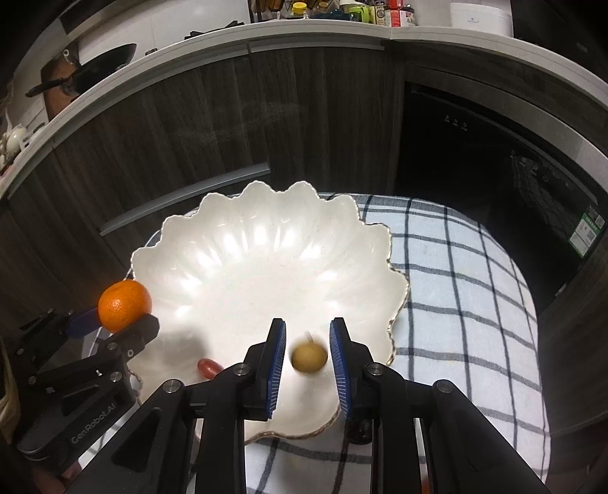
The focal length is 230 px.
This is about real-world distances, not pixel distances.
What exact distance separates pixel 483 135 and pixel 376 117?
1.113 ft

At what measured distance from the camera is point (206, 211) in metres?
0.280

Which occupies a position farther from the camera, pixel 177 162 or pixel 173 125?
pixel 177 162

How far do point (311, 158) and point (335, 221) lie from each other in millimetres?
442

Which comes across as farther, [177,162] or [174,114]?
[177,162]

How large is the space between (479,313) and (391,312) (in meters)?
0.136

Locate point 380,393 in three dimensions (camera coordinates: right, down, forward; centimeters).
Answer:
(2.3, 4.1, 6.2)

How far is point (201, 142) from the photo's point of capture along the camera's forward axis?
0.491 meters

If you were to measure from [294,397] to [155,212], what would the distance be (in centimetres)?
64.3

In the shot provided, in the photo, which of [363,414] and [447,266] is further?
[447,266]

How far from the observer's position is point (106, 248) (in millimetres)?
569

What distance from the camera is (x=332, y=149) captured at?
2.036ft

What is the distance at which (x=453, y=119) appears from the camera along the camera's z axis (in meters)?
0.379

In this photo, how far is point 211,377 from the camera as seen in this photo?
180 millimetres

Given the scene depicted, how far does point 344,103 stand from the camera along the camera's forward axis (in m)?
0.521

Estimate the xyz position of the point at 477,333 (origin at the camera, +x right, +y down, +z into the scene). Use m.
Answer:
(0.181, 0.076, 0.192)

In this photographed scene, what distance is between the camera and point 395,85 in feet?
1.630

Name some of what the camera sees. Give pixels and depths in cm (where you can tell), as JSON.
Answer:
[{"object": "black built-in appliance", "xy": [474, 151], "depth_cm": 36.7}, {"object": "white pot", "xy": [480, 16]}, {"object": "checked cloth", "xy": [456, 266], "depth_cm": 25.4}, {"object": "small red fruit", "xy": [209, 366], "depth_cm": 18.3}, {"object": "small brownish-yellow fruit", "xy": [309, 355], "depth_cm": 10.8}, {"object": "pan", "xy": [102, 63]}]
